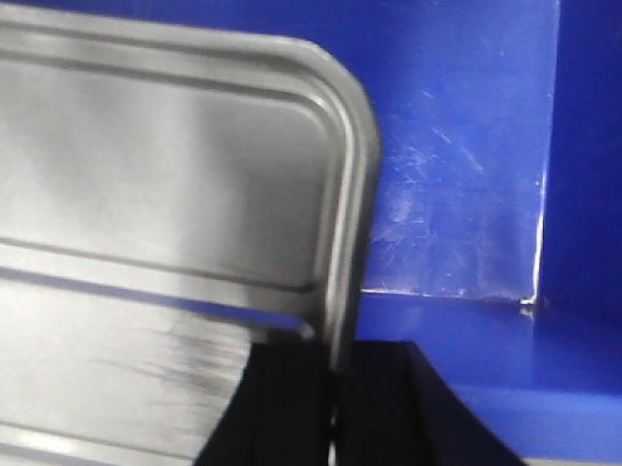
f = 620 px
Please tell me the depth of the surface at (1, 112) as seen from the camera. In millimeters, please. 126 mm.
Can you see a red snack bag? Nope.
